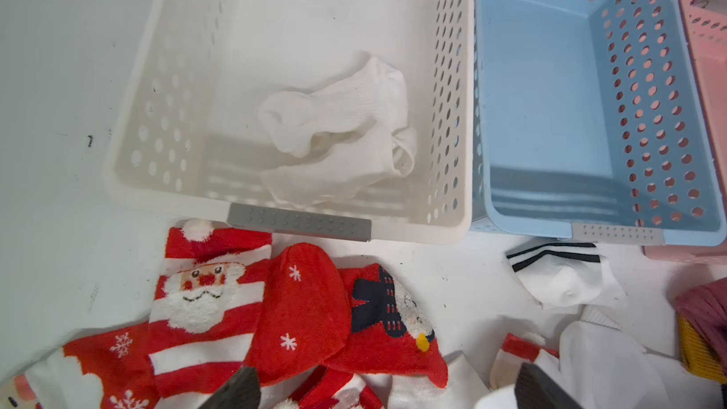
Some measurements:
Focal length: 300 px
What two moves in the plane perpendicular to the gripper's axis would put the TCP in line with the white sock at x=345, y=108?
Left 3.5 centimetres / up 4.8 centimetres
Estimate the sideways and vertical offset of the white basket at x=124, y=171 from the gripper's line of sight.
Left 14.5 centimetres / up 3.3 centimetres
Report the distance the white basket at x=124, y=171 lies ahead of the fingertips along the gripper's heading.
9.3 centimetres
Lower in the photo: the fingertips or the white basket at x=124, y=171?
The fingertips
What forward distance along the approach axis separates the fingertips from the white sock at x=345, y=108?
19.0 centimetres
